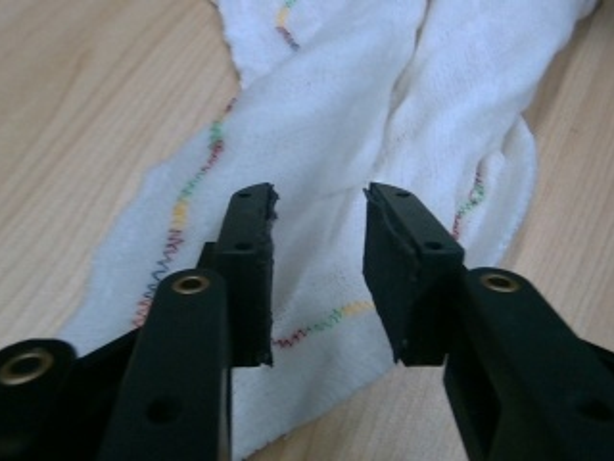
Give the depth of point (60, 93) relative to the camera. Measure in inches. Roughly 6.5 in from the viewpoint.
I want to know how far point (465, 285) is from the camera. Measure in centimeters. 7.5 cm from the camera.
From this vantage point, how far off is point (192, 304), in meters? I'd estimate 0.067 m.
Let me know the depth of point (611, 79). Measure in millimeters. Roughly 192 mm.
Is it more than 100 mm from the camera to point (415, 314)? nope
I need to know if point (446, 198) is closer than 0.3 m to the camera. yep
